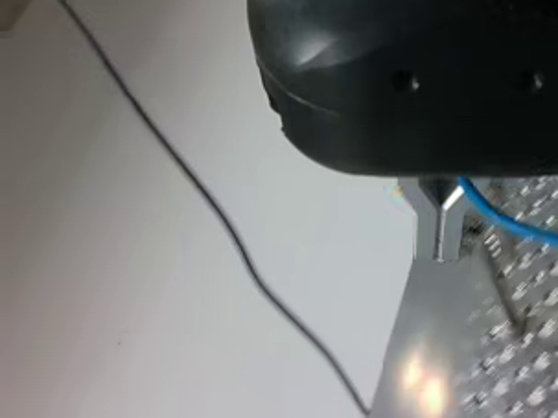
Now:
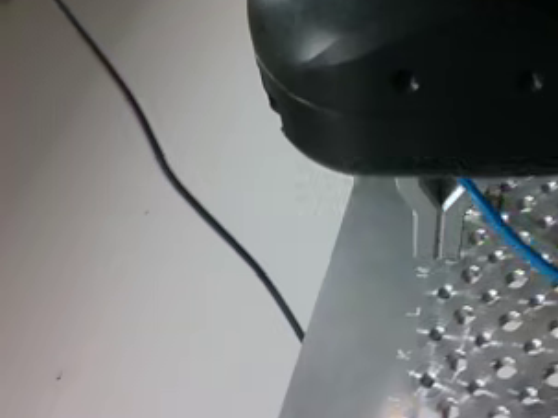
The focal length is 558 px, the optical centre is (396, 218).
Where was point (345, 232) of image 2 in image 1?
[394, 336]
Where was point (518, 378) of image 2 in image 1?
out of view
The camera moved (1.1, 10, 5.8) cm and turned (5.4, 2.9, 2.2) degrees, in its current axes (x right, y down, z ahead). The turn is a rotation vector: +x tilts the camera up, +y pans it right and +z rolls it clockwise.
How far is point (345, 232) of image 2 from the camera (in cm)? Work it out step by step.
Same point in image 1: (394, 336)
Lens distortion: small
With the camera's turn undone = (394, 336) rotated by (-5.4, -2.9, -2.2) degrees = (371, 393)
Disparity in y = 393 - 232 = 161 px
Pixels from centre = 393 - 218 = 175 px
Depth = (focal length · move down - pixels from centre · move ahead) / disparity = (558 · 10 - 175 · 5.8) / 161 = (5580 - 1015) / 161 = 4565 / 161 = 28.4 cm
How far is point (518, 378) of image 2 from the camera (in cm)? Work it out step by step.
Same point in image 1: out of view, so can't triangulate
Estimated depth ≈ 22.3 cm
